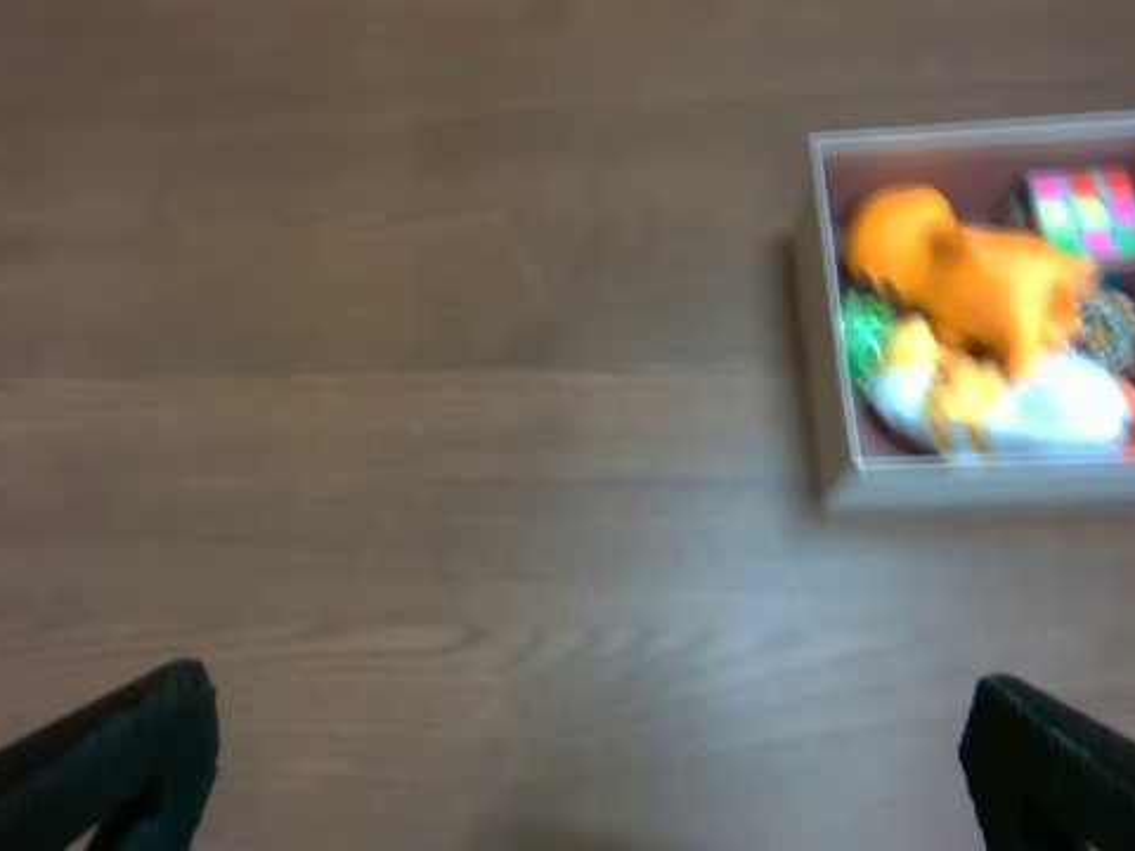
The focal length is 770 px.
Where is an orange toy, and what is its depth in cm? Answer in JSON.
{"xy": [996, 284], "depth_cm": 40.0}
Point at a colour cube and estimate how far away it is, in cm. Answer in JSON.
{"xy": [1079, 202], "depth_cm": 43.5}
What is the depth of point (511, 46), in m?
0.584
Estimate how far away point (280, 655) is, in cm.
45.0
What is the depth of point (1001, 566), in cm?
42.9
